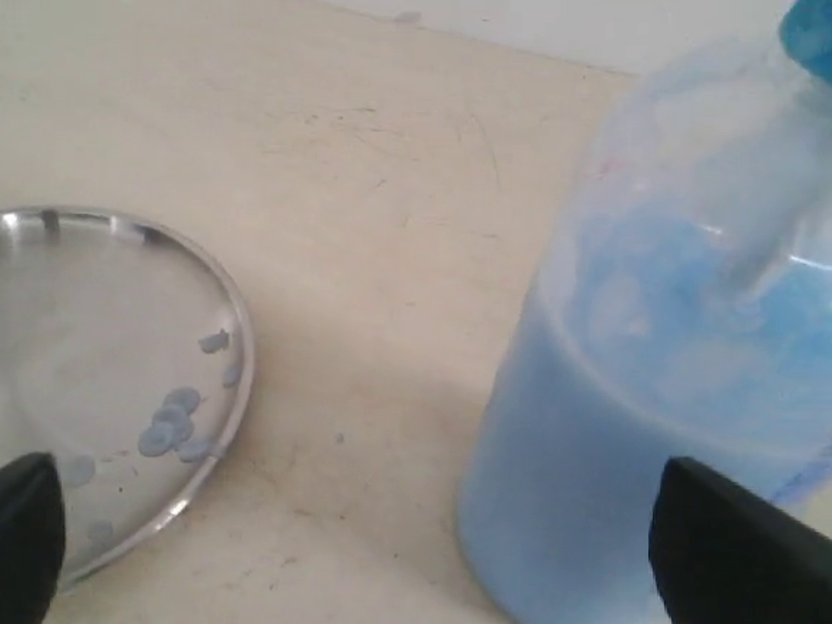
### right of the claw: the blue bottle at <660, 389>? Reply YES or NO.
YES

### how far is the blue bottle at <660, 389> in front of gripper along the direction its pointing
0.026 meters

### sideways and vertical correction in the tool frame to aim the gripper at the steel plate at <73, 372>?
0.124 meters to the left, 0.055 meters down

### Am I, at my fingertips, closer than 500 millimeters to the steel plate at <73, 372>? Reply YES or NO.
YES

